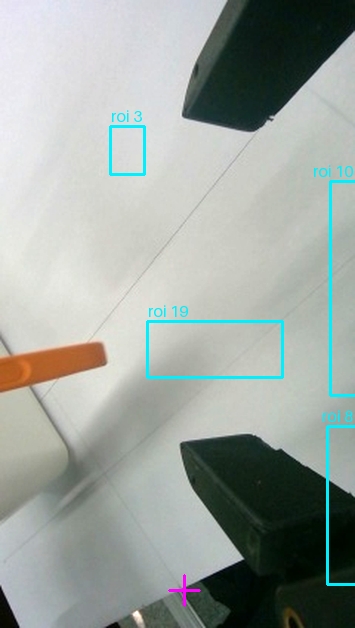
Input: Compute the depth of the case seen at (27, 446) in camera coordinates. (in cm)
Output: 26.9 cm
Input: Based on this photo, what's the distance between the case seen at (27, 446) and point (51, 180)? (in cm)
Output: 22.7 cm
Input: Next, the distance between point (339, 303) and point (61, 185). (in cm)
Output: 23.3 cm
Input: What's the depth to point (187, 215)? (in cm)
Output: 22.0 cm
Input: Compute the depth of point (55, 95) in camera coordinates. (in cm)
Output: 26.3 cm
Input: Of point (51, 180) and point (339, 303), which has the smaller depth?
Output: point (339, 303)
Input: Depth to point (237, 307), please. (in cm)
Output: 21.0 cm
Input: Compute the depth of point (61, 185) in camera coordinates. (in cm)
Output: 27.0 cm
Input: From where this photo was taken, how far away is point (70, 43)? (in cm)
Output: 25.0 cm
